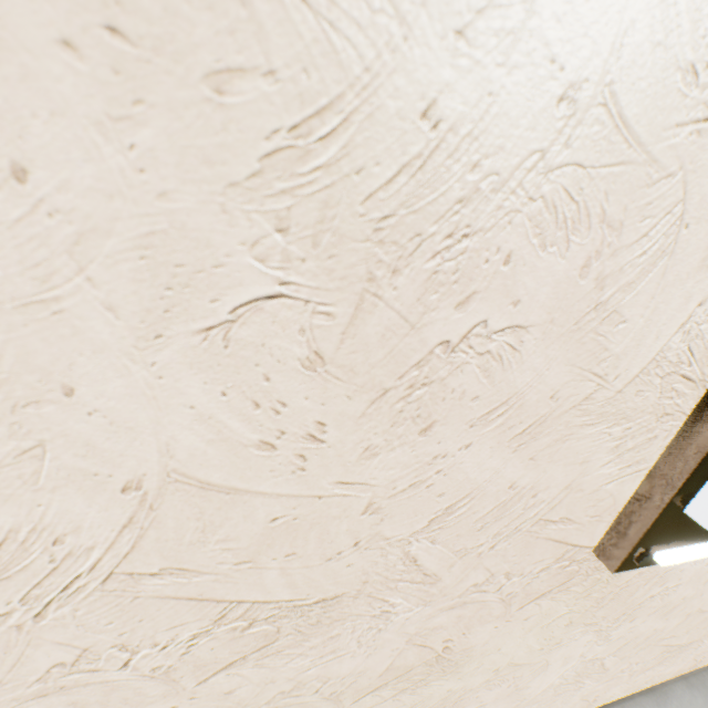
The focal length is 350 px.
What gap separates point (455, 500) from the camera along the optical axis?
1.92 feet

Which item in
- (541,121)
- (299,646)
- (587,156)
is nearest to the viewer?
(541,121)

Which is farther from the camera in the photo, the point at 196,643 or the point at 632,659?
the point at 632,659

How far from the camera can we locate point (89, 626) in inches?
19.2

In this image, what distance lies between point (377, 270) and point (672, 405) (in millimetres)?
629

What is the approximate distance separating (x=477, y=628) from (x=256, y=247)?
990 mm

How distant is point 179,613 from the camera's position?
53 cm

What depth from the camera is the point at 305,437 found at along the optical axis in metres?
0.44

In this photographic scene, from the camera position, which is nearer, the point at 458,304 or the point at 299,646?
the point at 458,304

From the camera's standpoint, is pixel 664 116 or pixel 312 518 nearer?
pixel 664 116

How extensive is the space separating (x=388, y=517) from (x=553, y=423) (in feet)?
0.99

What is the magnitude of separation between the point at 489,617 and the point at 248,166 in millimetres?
1028

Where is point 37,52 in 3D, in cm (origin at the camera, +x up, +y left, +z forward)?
(20, 21, 23)

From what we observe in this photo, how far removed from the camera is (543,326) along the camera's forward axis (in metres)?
0.46

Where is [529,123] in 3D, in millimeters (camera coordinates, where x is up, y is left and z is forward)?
(221, -168, 340)

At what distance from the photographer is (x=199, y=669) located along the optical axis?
606mm

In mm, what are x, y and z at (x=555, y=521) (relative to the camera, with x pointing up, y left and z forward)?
(-335, -404, 708)

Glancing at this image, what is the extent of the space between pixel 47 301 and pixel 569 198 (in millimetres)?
518

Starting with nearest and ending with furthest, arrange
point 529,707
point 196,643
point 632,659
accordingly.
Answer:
point 196,643 → point 529,707 → point 632,659

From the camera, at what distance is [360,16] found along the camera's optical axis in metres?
0.27

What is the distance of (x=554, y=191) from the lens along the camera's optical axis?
1.24ft

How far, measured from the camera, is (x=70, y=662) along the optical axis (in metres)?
0.51

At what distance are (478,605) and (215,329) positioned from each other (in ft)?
2.75
